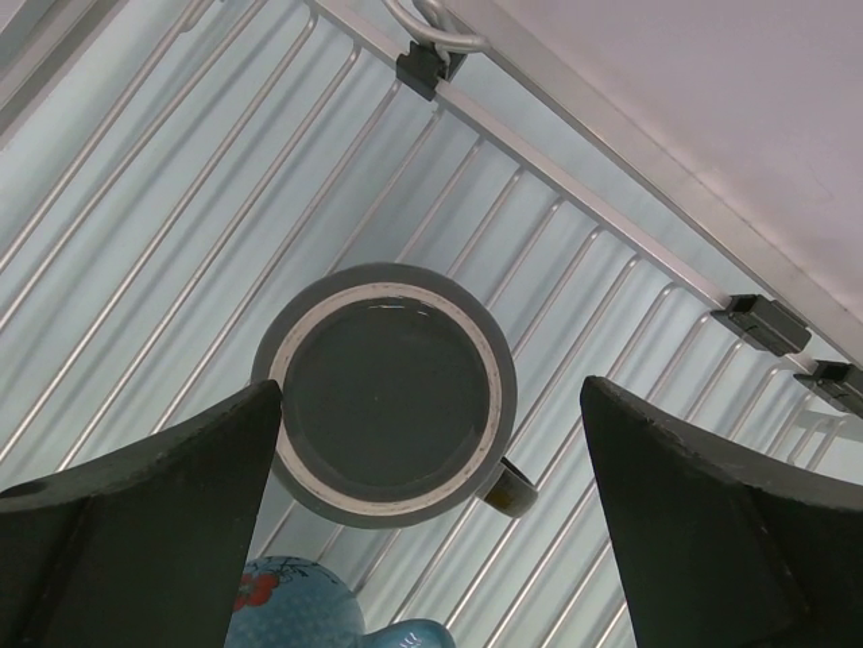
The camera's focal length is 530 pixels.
Q: If you push the light blue cup sideways from its left side, as seen from the camera, does it move toward the gripper or away from the gripper?
A: toward the gripper
Q: Which direction, right or left, do you sweep the light blue cup to get it farther from the gripper, as the camera sees it?
A: left
